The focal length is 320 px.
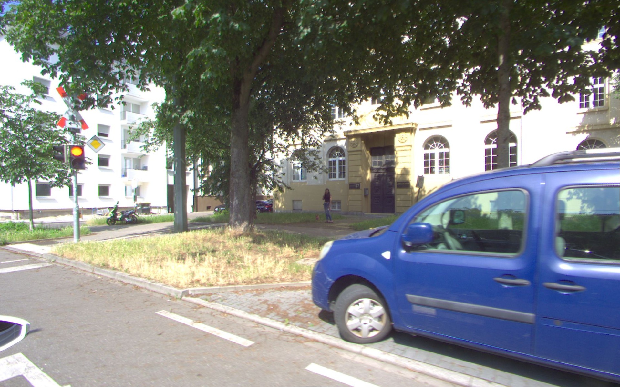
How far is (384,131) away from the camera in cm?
1988

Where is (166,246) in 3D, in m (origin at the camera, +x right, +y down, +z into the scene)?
(-3.82, 1.21, 8.42)

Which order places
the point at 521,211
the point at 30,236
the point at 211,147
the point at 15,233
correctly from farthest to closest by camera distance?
1. the point at 211,147
2. the point at 15,233
3. the point at 30,236
4. the point at 521,211

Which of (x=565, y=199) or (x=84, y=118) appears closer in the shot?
(x=565, y=199)

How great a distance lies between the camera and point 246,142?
10.2 metres

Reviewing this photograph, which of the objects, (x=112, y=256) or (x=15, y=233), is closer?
(x=112, y=256)

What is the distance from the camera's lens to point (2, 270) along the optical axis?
6.63 m

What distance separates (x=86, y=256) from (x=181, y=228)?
4897 mm

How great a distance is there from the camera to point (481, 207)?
2.66 meters

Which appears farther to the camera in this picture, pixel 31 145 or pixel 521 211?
pixel 31 145

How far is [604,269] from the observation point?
3.38 meters

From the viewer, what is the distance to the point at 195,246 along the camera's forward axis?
27.5ft

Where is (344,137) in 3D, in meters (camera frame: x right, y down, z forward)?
(2.33, -4.15, 21.95)

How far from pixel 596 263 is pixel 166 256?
24.0ft

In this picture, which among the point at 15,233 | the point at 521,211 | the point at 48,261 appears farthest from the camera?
the point at 15,233

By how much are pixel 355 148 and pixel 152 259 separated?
52.5 feet

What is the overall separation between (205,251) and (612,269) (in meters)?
7.41

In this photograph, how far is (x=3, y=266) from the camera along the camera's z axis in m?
6.99

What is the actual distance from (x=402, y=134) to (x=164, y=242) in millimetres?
15010

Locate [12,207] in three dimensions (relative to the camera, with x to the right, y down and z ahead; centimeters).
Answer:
(-2407, 63, 2558)

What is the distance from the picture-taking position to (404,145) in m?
19.0

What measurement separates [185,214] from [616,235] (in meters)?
12.0

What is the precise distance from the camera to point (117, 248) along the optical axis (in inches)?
309
